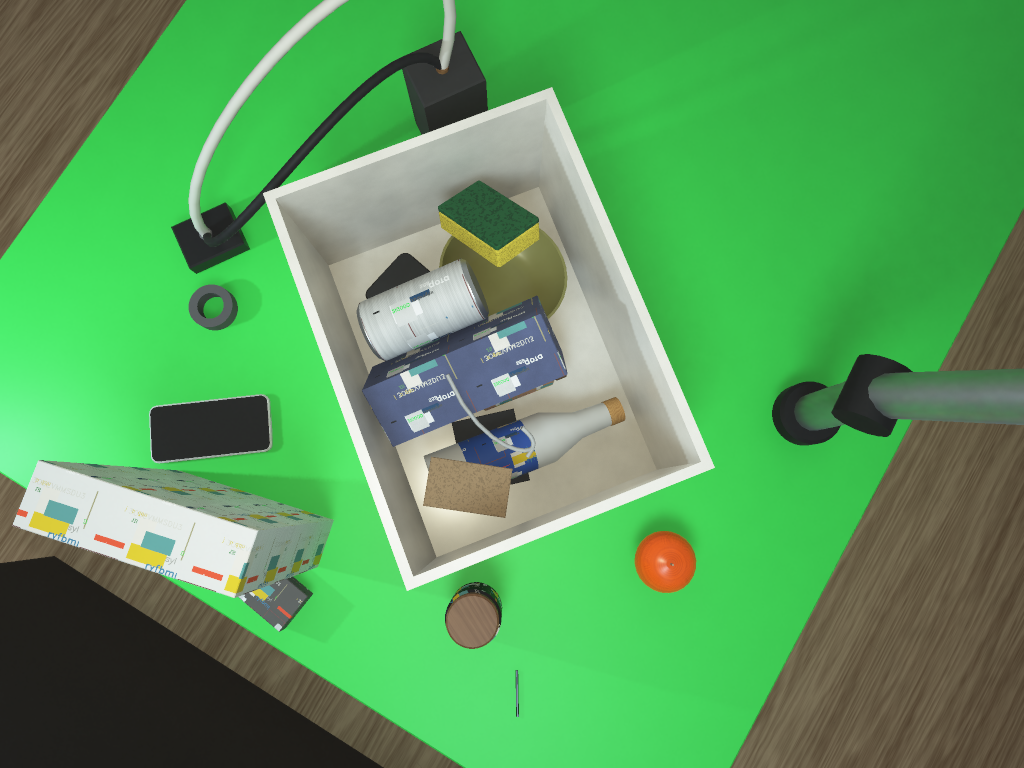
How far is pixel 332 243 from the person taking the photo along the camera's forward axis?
35.13 inches

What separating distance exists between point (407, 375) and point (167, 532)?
0.844 feet

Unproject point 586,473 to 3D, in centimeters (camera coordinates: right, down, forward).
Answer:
(8.9, 10.7, 91.6)

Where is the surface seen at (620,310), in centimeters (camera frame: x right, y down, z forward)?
(11.1, -7.5, 78.7)

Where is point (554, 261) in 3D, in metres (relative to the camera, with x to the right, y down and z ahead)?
(0.048, -0.138, 0.868)

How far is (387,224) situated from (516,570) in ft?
1.423

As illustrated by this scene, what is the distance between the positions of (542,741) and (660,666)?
0.160m

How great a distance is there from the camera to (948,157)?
0.977 m

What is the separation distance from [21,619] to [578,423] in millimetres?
965

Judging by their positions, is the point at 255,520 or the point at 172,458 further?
the point at 172,458

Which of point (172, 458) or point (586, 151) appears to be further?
point (586, 151)

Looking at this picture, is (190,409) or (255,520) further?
(190,409)

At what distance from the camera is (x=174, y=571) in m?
0.632

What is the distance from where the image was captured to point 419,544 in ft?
2.636

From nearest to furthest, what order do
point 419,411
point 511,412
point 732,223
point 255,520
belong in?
point 255,520 < point 419,411 < point 511,412 < point 732,223

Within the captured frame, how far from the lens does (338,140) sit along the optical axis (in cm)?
97.9

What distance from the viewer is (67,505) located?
640mm

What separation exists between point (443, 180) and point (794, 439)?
1.645 feet

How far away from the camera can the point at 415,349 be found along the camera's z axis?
81.9 cm

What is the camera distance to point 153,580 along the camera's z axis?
1496 mm

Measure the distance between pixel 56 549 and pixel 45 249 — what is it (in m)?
0.798

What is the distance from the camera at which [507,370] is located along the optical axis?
762 mm

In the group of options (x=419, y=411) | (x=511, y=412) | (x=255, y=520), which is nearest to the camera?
(x=255, y=520)
